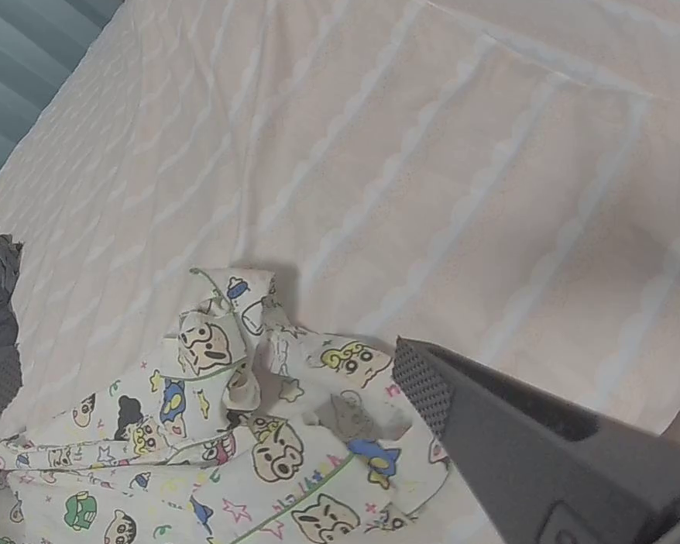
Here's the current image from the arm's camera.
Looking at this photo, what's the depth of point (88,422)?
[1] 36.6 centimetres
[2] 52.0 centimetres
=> 1
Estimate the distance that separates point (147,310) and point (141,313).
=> 1.1 centimetres.
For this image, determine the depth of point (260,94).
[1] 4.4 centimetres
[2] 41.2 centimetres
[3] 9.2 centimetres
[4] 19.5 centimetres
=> 2
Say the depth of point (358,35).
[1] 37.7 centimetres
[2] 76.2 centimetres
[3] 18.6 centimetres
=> 1
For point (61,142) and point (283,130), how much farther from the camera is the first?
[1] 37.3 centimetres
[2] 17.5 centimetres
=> 1
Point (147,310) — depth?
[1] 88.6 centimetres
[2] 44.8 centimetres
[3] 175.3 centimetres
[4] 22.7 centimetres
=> 2
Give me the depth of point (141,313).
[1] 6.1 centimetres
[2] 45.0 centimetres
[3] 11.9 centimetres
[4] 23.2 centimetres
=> 2
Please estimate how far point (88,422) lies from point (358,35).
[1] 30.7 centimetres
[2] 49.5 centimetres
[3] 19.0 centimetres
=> 2
